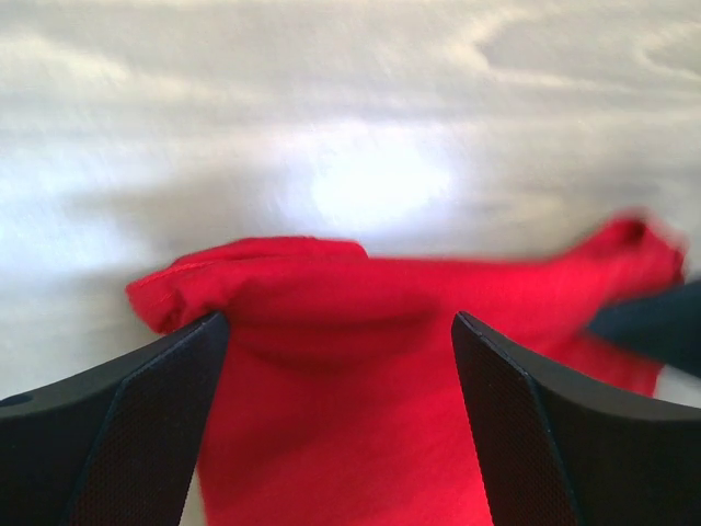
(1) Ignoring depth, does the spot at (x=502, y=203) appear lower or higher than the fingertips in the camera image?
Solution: higher
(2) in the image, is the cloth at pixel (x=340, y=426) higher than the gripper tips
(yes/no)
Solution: no
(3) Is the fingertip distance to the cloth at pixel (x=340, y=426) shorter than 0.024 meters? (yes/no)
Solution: no
